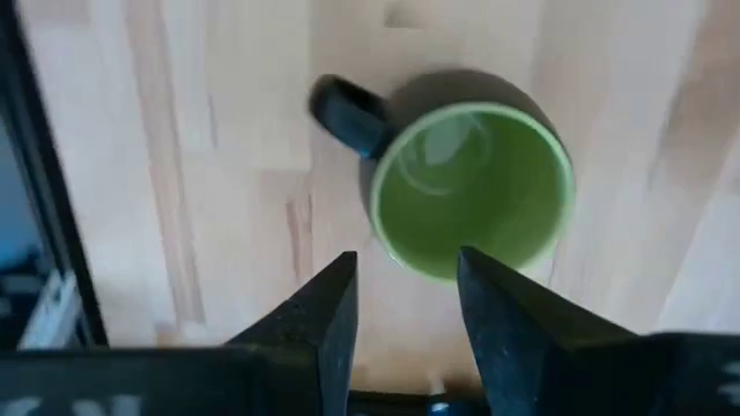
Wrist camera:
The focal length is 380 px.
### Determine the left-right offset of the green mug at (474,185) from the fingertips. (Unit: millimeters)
Close to 59 mm to the right.

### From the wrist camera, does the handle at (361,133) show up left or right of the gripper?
My answer: left.

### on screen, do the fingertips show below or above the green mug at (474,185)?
In the photo, the fingertips are below the green mug at (474,185).

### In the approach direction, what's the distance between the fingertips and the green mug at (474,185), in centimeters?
It's 14.3 cm.

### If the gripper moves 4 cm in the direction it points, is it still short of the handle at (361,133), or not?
Yes

